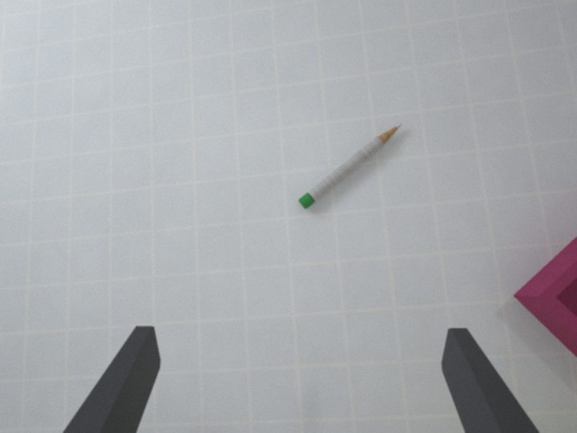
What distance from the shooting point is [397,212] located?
0.912 feet

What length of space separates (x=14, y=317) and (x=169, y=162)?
0.158m

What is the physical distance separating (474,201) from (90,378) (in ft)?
0.928

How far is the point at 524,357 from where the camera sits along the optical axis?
25.2 centimetres

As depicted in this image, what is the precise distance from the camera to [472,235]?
0.269m

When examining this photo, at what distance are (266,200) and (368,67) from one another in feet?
0.386

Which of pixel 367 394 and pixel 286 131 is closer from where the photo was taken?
pixel 367 394

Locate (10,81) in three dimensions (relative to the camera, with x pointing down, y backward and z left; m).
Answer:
(-0.109, -0.342, 0.225)

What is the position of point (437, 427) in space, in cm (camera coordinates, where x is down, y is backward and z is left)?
(12.6, -25.3, -8.9)

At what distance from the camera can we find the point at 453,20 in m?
0.295

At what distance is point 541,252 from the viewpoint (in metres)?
0.261

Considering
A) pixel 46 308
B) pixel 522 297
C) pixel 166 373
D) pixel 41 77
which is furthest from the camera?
pixel 41 77

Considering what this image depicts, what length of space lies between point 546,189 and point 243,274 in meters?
0.202

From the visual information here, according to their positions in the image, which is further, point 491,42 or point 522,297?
point 491,42

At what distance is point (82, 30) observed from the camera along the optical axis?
34.0 centimetres

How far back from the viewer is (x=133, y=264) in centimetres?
29.9

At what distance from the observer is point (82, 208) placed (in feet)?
1.026
